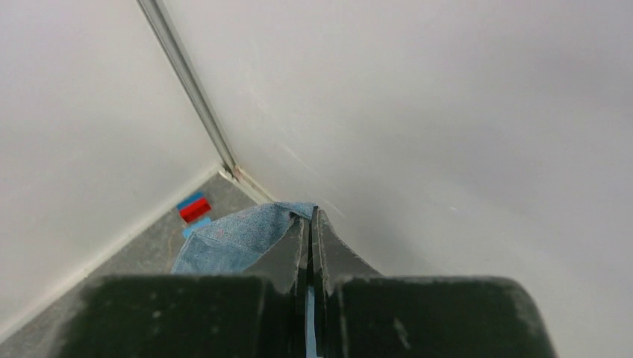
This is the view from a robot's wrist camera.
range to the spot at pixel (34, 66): 47 centimetres
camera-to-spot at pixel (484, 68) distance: 20 centimetres
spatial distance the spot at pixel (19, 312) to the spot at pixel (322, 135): 73 centimetres
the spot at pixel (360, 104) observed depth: 31 centimetres
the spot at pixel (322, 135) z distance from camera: 41 centimetres
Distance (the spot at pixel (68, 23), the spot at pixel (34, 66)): 8 centimetres
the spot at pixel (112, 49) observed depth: 53 centimetres
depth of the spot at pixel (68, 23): 47 centimetres
